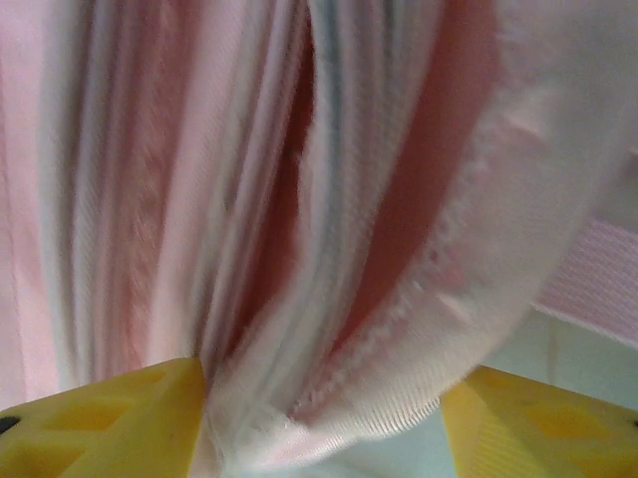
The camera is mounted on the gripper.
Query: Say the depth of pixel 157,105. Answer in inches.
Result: Approx. 4.3 in
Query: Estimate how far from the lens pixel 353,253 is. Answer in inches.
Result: Approx. 3.5 in
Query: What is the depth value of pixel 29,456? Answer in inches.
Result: Approx. 2.4 in
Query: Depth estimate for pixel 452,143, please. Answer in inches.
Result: Approx. 3.4 in
